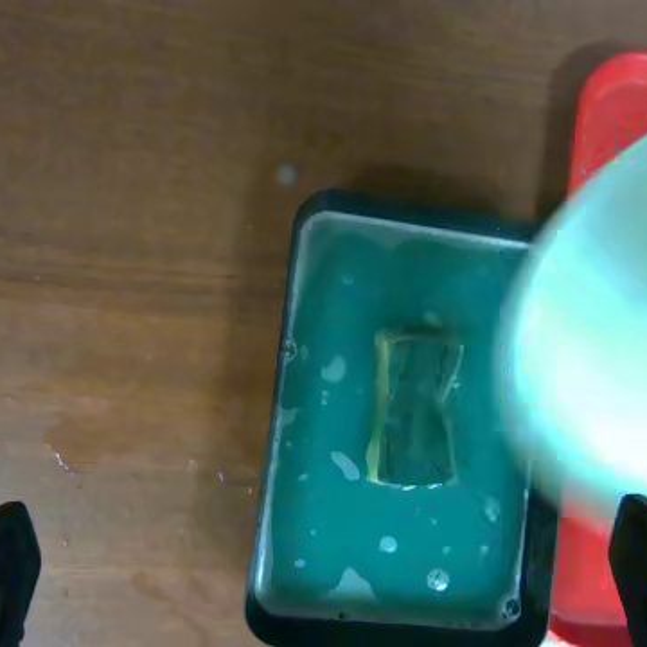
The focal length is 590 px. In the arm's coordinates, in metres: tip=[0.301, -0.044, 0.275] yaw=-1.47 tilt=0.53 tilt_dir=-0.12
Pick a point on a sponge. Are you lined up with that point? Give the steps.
Sponge: at (416, 412)
Going straight down, the gripper lands at: (272, 405)
Error right in the image ≈ 0.090 m
Error up in the image ≈ -0.003 m
Image right, in the arm's axes = (cos(yaw), sin(yaw)) = (cos(-1.47), sin(-1.47)) = (0.101, -0.995)
Image up, in the arm's axes = (-sin(yaw), cos(yaw)) = (0.995, 0.101)
Move = error right · image right + error up · image up = 0.090 · (0.101, -0.995) + (-0.003) · (0.995, 0.101) = (0.006, -0.090) m
New position = tip + move = (0.301, -0.044) + (0.006, -0.090) = (0.307, -0.134) m
Distance to move = √(0.006² + (-0.090)²) = 0.090 m
Lined up (within 0.02 m)? 0.090 ≥ 0.02, so no
